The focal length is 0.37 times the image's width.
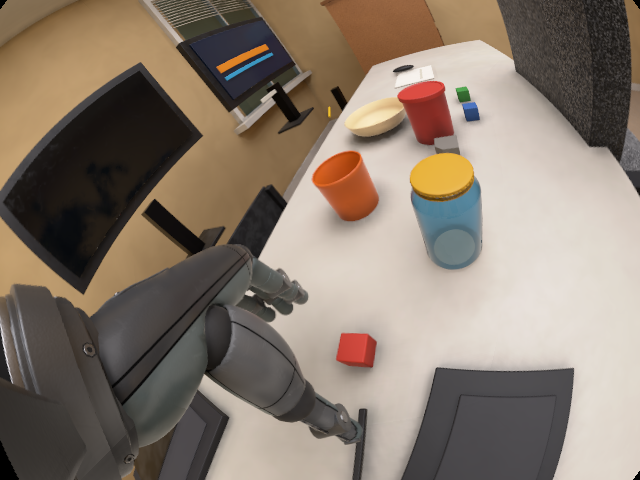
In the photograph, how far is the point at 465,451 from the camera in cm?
11.9

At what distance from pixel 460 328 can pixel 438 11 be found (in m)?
2.70

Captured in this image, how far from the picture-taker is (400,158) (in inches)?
17.67

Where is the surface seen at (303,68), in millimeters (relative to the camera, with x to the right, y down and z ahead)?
(-198, -2055, 2332)

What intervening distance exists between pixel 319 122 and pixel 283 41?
1142 mm

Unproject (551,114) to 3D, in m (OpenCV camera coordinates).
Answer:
(0.500, -0.271, 0.284)

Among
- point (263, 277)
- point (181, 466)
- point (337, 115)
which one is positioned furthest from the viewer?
point (337, 115)

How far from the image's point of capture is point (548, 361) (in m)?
0.13

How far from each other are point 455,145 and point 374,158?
19.4 centimetres

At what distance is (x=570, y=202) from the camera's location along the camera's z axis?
0.20m

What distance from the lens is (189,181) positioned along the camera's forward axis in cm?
140.8

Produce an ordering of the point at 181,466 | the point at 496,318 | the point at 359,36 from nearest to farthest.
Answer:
1. the point at 496,318
2. the point at 181,466
3. the point at 359,36

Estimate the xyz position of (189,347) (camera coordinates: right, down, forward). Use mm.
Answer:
(-40, 33, 60)

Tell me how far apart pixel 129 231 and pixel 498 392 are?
158.5 cm

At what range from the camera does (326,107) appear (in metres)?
2.72

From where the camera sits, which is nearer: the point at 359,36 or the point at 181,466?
the point at 181,466

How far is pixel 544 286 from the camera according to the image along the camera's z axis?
0.18 m

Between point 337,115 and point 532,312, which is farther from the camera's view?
point 337,115

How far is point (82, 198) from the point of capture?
36.6cm

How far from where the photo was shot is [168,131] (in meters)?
0.56

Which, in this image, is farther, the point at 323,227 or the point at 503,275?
the point at 323,227

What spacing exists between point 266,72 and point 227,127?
36.33 inches

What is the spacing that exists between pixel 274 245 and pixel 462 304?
1.198 ft
